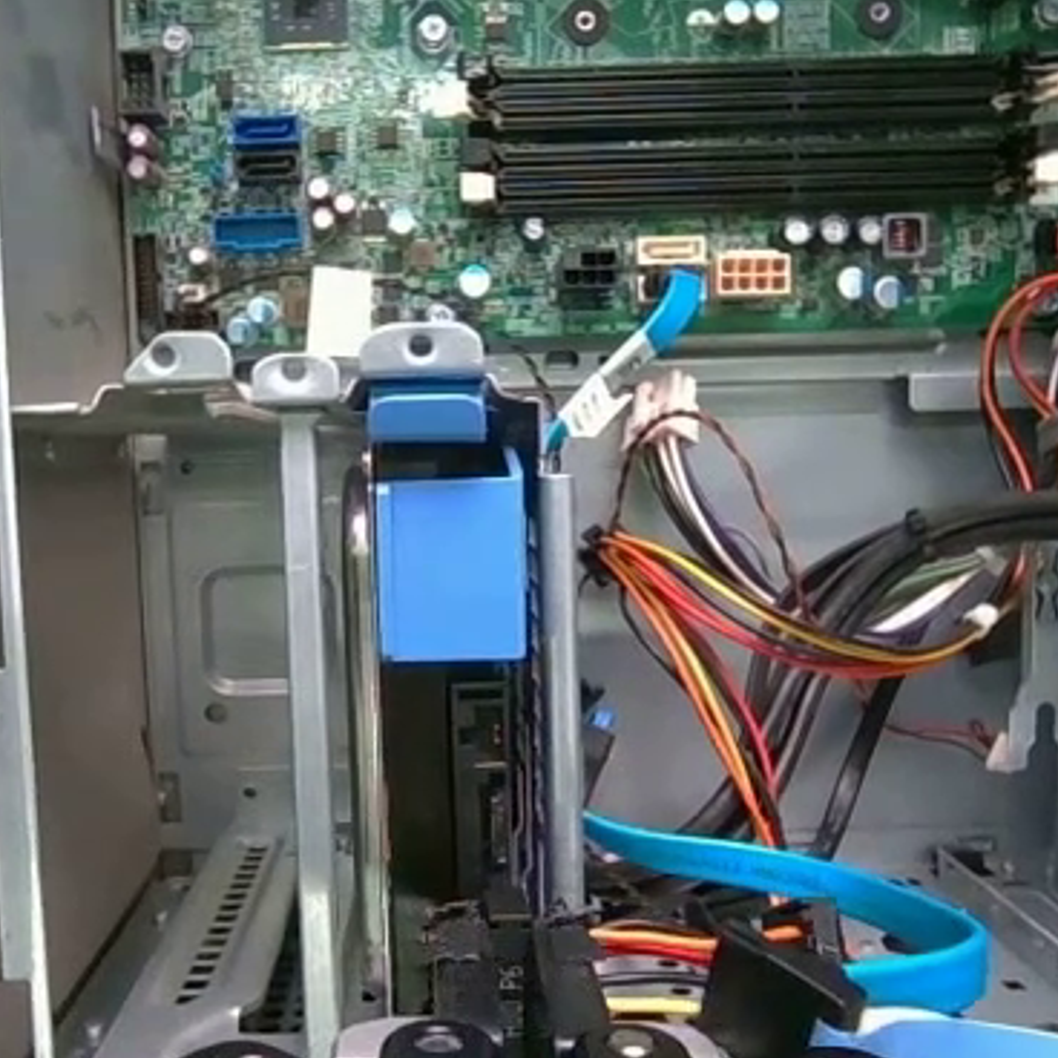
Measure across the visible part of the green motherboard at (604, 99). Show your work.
Real span ~ 22.6 cm
Edge pixels: (119, 99), (1001, 99)
Span in the image = 1001 - 119 = 882 px
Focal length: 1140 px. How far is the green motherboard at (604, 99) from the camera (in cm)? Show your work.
Distance = focal length * real span / span in the image = 1140 * 22.6 / 882 = 29.2 cm
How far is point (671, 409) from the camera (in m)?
0.301
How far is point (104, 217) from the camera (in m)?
0.286
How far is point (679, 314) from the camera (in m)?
0.256
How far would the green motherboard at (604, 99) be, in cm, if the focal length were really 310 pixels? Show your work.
Distance = focal length * real span / span in the image = 310 * 22.6 / 882 = 7.9 cm
